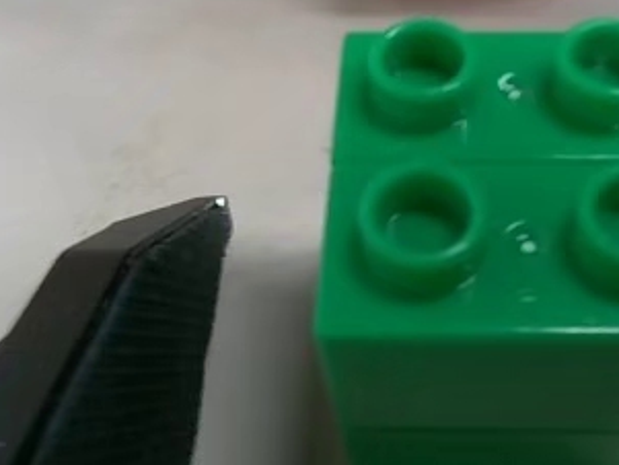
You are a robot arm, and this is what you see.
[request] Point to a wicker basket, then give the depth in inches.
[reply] I don't see the wicker basket anywhere in the frame.
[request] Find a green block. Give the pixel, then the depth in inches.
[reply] (529,258), 2.6 inches
